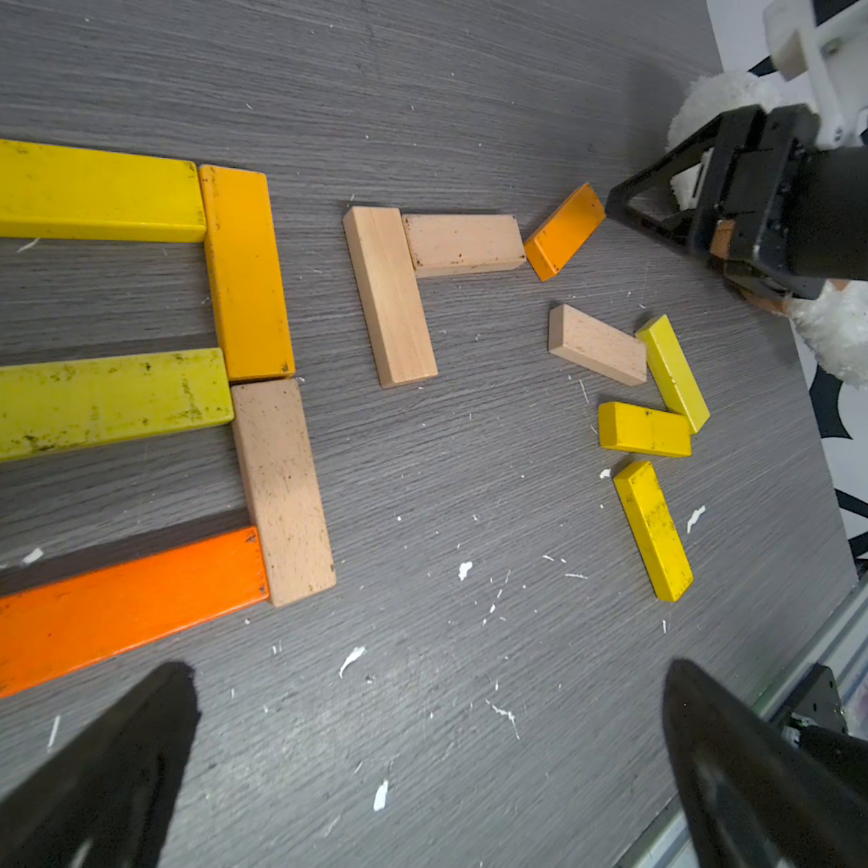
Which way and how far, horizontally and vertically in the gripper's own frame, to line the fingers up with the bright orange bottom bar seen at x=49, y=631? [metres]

left by 0.123 m and down by 0.045 m

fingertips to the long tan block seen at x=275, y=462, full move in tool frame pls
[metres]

left by 0.060 m, down by 0.023 m and forward by 0.117 m

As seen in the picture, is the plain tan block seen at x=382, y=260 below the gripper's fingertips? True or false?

false

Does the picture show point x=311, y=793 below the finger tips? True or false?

true

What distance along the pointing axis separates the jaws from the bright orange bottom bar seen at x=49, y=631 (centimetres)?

5.3 cm

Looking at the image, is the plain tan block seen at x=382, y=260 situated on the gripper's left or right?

left

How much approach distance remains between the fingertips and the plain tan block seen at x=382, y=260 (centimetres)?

20.1 cm

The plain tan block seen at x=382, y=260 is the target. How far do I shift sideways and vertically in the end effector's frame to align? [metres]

left by 0.017 m and up by 0.042 m

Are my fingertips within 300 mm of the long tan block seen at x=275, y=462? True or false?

true

